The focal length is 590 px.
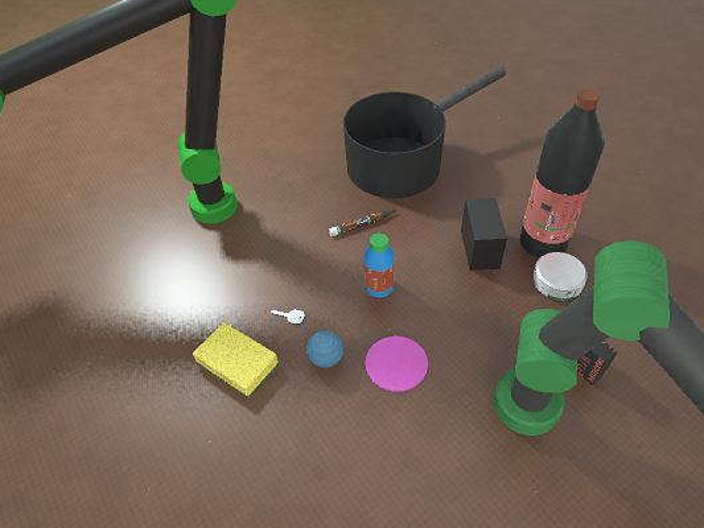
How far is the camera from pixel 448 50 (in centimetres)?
152.4

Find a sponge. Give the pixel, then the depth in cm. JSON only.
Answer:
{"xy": [235, 359], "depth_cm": 90.7}

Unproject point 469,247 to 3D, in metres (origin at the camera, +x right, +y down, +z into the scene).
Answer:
(0.207, -0.029, 1.033)

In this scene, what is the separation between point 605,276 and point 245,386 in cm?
52.5

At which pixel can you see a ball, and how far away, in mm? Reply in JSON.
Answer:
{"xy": [325, 349], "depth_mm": 887}

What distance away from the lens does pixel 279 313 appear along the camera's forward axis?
995mm

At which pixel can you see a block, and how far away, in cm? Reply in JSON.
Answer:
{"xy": [484, 234], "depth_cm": 99.1}

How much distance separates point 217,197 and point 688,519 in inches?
35.66

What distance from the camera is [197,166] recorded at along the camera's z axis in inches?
41.02

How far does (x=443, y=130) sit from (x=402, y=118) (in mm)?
156

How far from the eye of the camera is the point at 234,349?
0.919 metres

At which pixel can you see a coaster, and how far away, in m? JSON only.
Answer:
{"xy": [396, 363], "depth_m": 0.921}

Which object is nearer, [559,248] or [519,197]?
[559,248]

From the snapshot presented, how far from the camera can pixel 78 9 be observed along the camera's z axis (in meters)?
1.742

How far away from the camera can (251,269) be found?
1.063 m

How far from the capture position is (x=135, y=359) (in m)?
0.949

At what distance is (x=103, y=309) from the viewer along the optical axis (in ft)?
3.339

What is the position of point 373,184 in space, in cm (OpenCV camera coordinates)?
(4.1, -15.7, 115.5)

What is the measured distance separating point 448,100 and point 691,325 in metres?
0.710

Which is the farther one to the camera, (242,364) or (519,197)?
(519,197)
